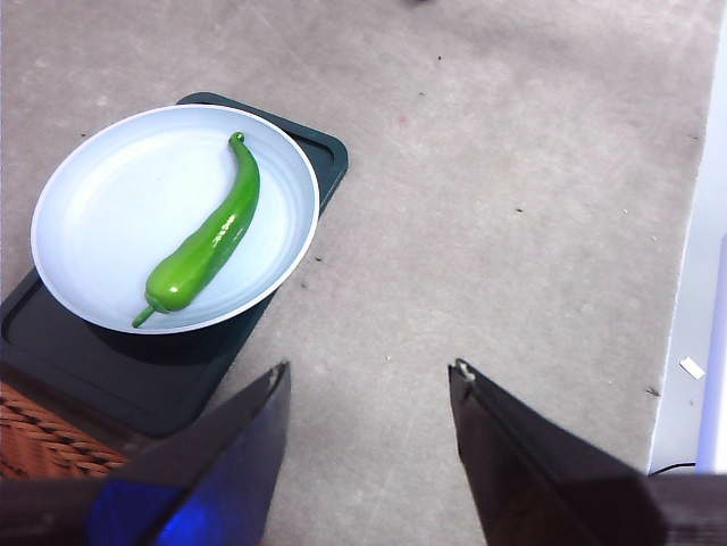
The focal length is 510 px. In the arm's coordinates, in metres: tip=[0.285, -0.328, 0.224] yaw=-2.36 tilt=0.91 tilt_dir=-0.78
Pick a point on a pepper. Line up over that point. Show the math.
Pepper: at (187, 270)
Spot straight below the gripper: (382, 500)
Gap right in the picture ≈ -0.125 m
Gap up in the picture ≈ 0.137 m
Picture right, in the arm's axes = (cos(yaw), sin(yaw)) = (cos(-2.36), sin(-2.36)) = (-0.710, -0.704)
Picture up, in the arm's axes = (-sin(yaw), cos(yaw)) = (0.704, -0.710)
Move = gap right × picture right + gap up × picture up = -0.125 × (-0.710, -0.704) + 0.137 × (0.704, -0.710) = (0.185, -0.009) m
Goal = tip + move = (0.285, -0.328) + (0.185, -0.009) = (0.470, -0.337) m
Distance to move = √(0.185² + (-0.009)²) = 0.185 m
Lined up before moving (within 0.02 m)? 0.185 ≥ 0.02, so no
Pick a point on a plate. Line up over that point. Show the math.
Plate: at (144, 181)
Spot straight below the gripper: (382, 500)
Gap right in the picture ≈ -0.180 m
Gap up in the picture ≈ 0.230 m
Picture right, in the arm's axes = (cos(yaw), sin(yaw)) = (cos(-2.36), sin(-2.36)) = (-0.710, -0.704)
Picture up, in the arm's axes = (-sin(yaw), cos(yaw)) = (0.704, -0.710)
Move = gap right × picture right + gap up × picture up = -0.180 × (-0.710, -0.704) + 0.230 × (0.704, -0.710) = (0.290, -0.037) m
Goal = tip + move = (0.285, -0.328) + (0.290, -0.037) = (0.575, -0.365) m
Distance to move = √(0.290² + (-0.037)²) = 0.292 m
Lined up before moving (within 0.02 m)? 0.292 ≥ 0.02, so no
